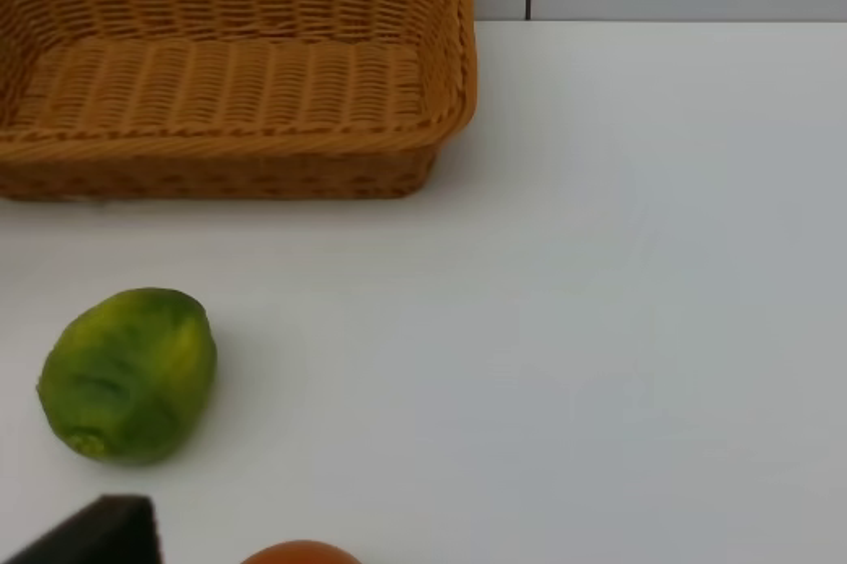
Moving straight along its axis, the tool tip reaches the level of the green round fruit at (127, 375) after 25.4 cm.
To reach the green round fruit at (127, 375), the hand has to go left.
